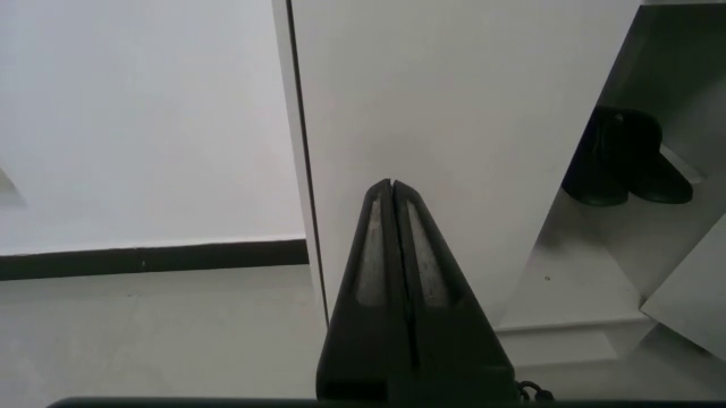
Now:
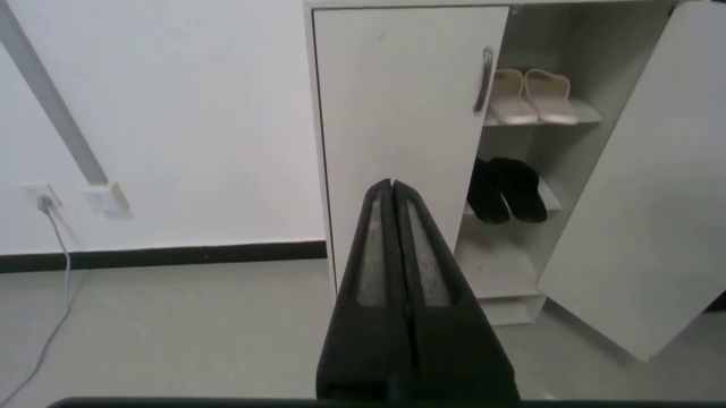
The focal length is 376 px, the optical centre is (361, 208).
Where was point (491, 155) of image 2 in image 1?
hidden
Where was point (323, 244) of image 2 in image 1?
[310, 244]
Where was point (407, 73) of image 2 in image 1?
out of view
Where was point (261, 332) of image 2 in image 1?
[213, 378]
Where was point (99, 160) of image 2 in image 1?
out of view
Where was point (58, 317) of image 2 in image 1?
out of view
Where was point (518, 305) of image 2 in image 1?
[597, 334]
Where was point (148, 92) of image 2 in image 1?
out of view
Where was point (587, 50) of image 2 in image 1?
out of view
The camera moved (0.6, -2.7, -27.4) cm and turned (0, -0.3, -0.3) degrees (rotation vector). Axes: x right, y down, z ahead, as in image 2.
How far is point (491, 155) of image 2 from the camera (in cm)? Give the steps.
In image 1: hidden, so can't triangulate
Depth ≈ 77.9 cm
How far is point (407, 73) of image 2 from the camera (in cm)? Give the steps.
In image 1: out of view, so can't triangulate
Depth ≈ 41.7 cm
